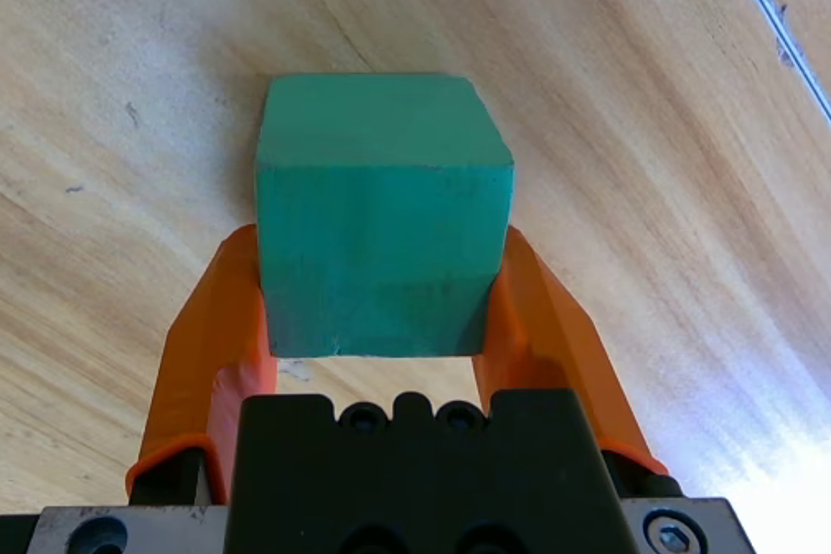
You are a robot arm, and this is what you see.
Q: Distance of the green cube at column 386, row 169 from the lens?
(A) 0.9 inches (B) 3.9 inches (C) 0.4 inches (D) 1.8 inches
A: B
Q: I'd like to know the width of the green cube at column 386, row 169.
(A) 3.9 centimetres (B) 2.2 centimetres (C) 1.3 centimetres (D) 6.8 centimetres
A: A
